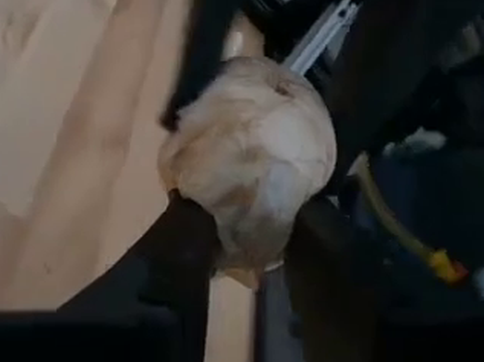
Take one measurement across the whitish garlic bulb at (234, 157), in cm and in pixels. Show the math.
Physical size ≈ 3.1 cm
Endpoints: (178, 124), (306, 199)
Apparent size = √((306 - 178)² + (199 - 124)²) = 148 px
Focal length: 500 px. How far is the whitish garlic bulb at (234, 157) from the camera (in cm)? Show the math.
Depth = focal length · physical size / apparent size = 500 · 3.1 / 148 = 10.5 cm
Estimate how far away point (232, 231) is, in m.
0.094
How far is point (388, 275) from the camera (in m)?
0.067
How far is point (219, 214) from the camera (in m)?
0.094
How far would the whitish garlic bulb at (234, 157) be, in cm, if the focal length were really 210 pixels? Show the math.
Depth = focal length · physical size / apparent size = 210 · 3.1 / 148 = 4.4 cm
